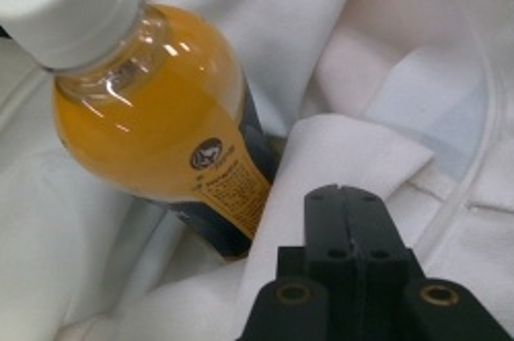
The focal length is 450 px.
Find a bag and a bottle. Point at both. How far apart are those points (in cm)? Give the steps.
Bag: at (38, 276), depth ≈ 21.0 cm
Bottle: at (157, 118), depth ≈ 12.2 cm
Offset in the image plane ≈ 10.3 cm
Depth offset = 21.0 - 12.2 = 8.8 cm
Straight-line distance = sqrt(offset in the image plane^2 + depth offset^2) = sqrt(10.3^2 + 8.8^2) = 13.5 cm
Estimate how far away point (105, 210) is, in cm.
20.3
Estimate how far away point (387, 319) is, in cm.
8.0
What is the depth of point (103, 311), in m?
0.21
